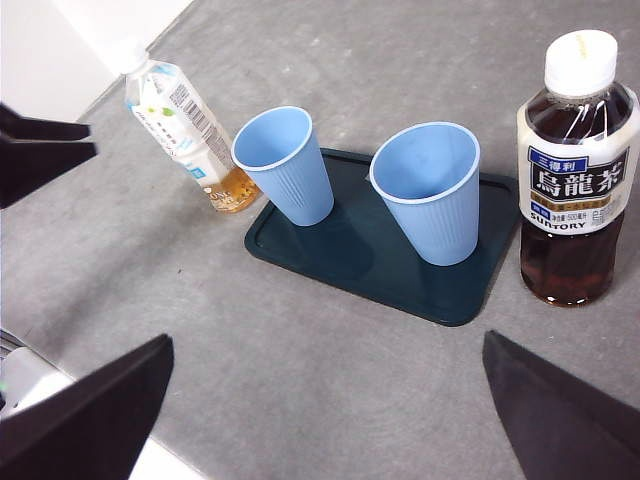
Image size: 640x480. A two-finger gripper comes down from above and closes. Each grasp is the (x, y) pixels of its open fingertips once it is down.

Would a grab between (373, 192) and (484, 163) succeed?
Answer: Yes

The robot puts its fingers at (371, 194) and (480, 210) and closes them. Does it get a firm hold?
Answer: Yes

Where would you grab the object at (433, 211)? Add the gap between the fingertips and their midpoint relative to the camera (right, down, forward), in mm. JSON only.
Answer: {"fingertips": [[374, 198], [485, 167]], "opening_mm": 90, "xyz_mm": [81, -45, 364]}

